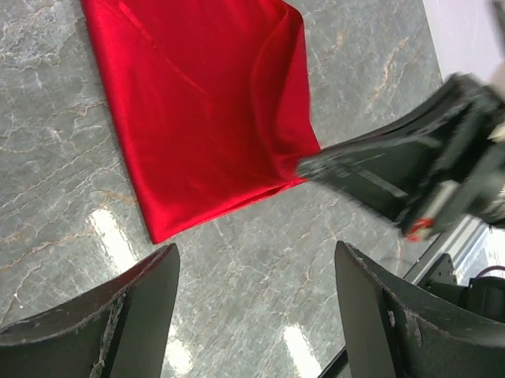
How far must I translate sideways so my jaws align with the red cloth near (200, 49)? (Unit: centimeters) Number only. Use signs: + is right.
-5.7
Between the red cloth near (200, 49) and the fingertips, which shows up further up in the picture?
the red cloth near (200, 49)
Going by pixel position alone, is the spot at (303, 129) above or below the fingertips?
above
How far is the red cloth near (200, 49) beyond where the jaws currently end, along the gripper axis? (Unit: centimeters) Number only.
28.0
